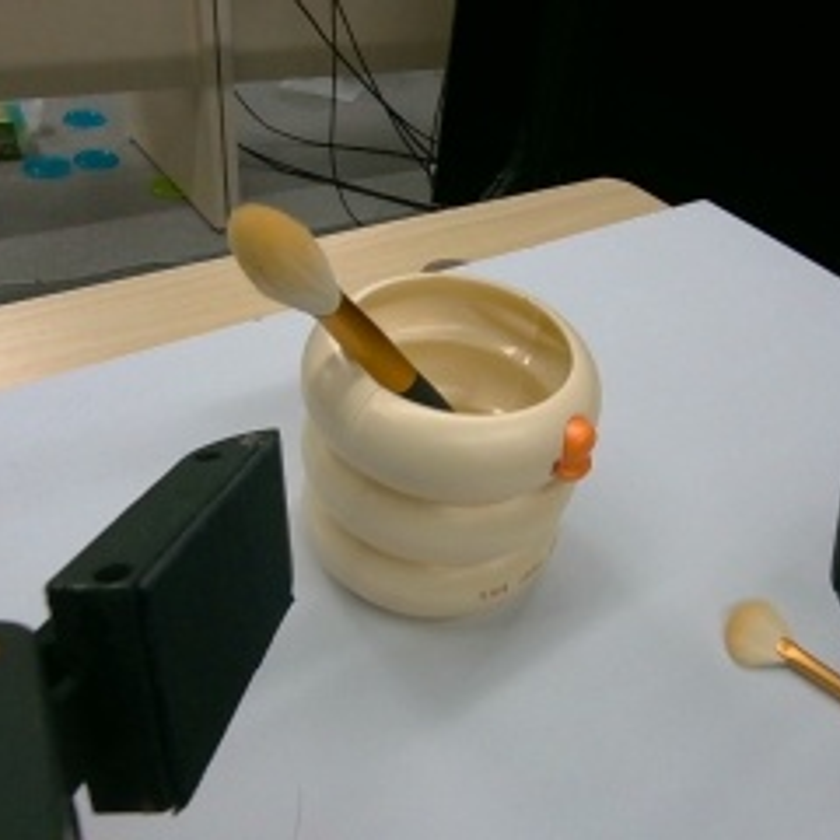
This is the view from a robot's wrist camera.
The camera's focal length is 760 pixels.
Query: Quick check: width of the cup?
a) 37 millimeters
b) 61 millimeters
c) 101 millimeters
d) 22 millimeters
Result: c
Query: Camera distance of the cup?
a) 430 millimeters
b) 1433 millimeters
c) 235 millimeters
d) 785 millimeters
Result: c
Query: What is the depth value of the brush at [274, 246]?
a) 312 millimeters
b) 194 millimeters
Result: b
